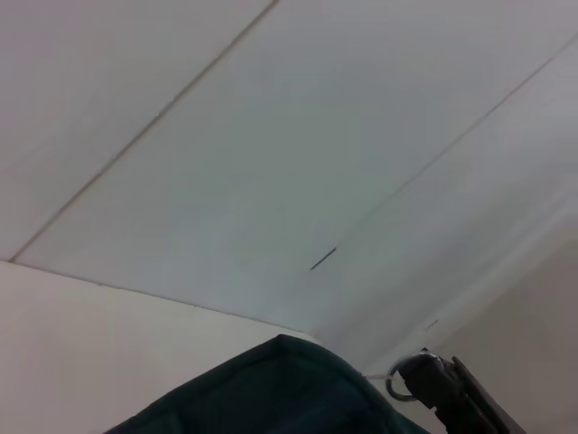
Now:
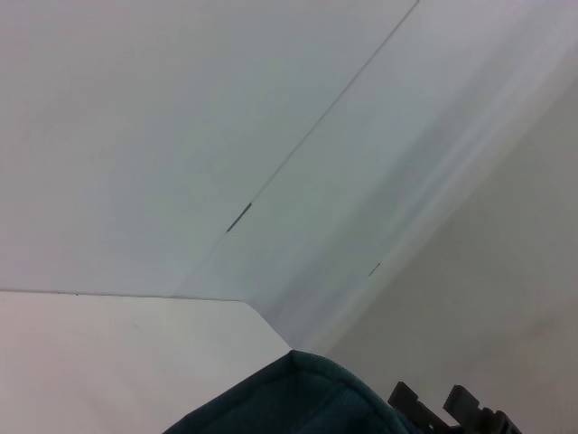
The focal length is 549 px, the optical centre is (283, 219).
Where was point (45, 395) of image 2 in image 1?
[167, 380]
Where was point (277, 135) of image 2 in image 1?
[368, 195]
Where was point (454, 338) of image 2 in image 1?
[504, 406]
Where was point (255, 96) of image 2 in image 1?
[357, 163]
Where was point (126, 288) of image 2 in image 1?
[223, 306]
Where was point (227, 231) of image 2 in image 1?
[310, 270]
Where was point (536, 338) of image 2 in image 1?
out of view
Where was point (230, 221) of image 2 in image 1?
[315, 262]
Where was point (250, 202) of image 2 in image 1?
[335, 247]
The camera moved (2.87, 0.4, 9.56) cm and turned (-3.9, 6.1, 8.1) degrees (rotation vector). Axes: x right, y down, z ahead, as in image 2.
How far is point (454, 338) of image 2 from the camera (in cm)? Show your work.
In image 1: (504, 406)
Lens distortion: small
With the camera's turn undone = (504, 406) rotated by (3.9, -6.1, -8.1) degrees = (455, 332)
Shift in y = 332 - 338 = -6 px, too small to triangulate
Depth ≈ 148.7 cm
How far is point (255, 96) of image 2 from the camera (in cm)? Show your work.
In image 1: (357, 163)
Lens distortion: small
With the camera's turn undone = (357, 163) rotated by (3.9, -6.1, -8.1) degrees = (287, 120)
Shift in x = 287 - 255 = 32 px
Pixels from centre = 287 - 283 = 4 px
Depth = (focal length * move right - pixels from centre * move ahead) / shift = (549 * 2.87 - 4 * 9.56) / 32 = (1575.63 - 38.24) / 32 = 1537.39 / 32 = 48.0 cm
